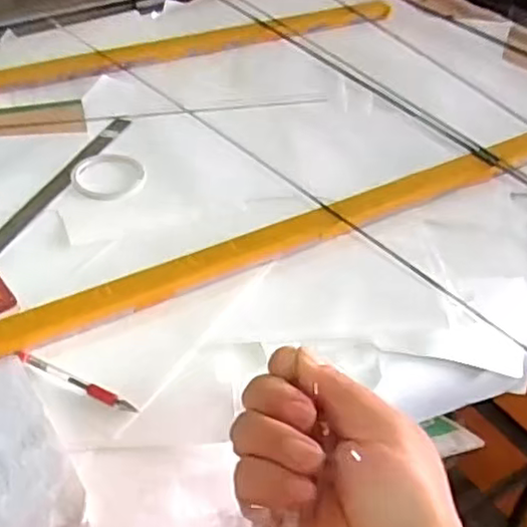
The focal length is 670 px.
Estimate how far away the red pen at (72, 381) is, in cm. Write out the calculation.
Opposite edges: (18, 353), (136, 412)
Real size across the line of sight ≈ 11.5 cm
Size in the image = √((136 - 18)² + (412 - 353)²) = 132 px
Depth = focal length · real size / size in the image = 670 · 11.5 / 132 = 58.4 cm
